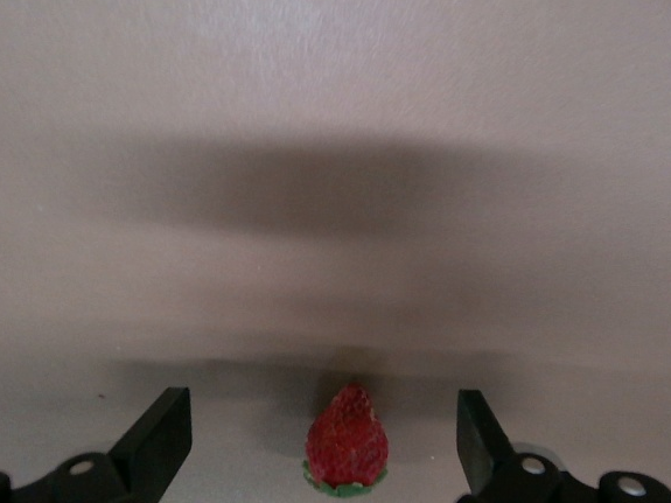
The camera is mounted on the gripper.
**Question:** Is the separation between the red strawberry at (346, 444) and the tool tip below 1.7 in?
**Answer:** Yes

